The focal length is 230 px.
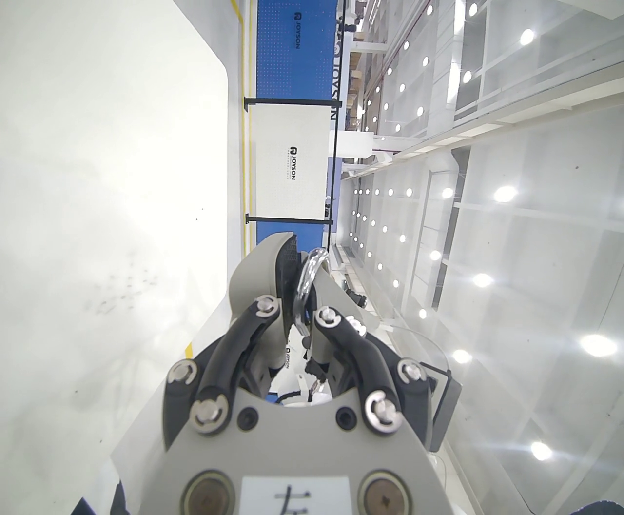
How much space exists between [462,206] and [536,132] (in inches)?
122.79

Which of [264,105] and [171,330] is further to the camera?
[264,105]

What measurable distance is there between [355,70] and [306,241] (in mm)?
13420

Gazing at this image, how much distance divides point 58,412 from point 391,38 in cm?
1543.6

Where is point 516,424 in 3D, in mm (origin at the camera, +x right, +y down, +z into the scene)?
(5876, 4556, 5831)

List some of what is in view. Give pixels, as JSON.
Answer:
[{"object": "shackle", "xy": [303, 293]}]

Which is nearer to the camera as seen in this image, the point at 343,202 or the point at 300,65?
the point at 300,65

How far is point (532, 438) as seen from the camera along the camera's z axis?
5.42 m

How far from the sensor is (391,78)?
11.23m

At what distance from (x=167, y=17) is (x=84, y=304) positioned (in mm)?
391

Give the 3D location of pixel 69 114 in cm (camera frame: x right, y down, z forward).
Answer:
(-21.2, -13.1, 19.2)

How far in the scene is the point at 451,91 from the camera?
8129mm

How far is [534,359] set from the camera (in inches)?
232.62

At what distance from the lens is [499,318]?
701.4cm

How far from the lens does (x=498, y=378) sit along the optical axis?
21.524ft

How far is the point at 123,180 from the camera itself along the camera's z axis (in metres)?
0.27

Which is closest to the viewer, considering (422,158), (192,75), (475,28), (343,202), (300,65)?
(192,75)

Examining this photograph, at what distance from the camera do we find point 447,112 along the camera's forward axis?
8343mm
